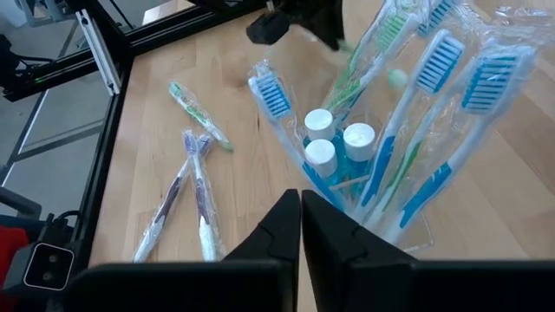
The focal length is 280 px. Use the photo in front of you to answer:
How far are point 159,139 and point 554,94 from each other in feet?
1.535

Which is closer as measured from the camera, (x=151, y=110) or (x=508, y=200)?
(x=508, y=200)

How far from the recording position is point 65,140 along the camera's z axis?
6.314ft

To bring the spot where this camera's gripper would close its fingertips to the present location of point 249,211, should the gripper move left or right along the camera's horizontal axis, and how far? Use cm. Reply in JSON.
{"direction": "left", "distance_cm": 3.9}

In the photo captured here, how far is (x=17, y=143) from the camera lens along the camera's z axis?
2.064 metres

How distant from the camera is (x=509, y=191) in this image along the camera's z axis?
0.803 ft

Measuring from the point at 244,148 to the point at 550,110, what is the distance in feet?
1.055

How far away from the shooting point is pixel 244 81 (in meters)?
0.427

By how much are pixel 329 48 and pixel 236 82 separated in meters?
0.146

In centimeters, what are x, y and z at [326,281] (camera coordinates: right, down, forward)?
(1.3, 3.3, 7.4)

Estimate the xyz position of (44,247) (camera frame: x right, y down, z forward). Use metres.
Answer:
(-0.241, 0.098, 0.291)

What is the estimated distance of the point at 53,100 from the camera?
2.266 metres

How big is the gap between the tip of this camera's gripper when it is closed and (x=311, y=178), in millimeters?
89

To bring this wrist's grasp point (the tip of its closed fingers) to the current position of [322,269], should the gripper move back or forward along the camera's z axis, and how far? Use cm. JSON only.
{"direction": "back", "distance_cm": 3.2}

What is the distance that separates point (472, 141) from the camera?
5.11 inches

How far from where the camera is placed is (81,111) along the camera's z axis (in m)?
2.069

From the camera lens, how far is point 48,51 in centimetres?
273.0

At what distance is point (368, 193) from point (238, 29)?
423mm

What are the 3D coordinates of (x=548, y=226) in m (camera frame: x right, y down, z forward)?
(0.217, 0.058, 0.223)

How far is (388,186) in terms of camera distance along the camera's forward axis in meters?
0.196

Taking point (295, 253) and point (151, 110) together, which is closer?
point (295, 253)

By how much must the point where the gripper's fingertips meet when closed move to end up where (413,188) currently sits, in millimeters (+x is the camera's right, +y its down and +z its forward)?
(79, 4, 74)

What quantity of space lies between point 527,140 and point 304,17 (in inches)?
10.14

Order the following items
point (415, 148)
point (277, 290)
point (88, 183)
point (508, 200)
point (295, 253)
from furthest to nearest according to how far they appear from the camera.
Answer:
point (88, 183), point (508, 200), point (415, 148), point (295, 253), point (277, 290)

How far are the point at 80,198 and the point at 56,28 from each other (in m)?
3.609

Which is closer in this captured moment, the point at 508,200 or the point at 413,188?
the point at 413,188

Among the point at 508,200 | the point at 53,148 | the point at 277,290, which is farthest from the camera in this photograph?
the point at 53,148
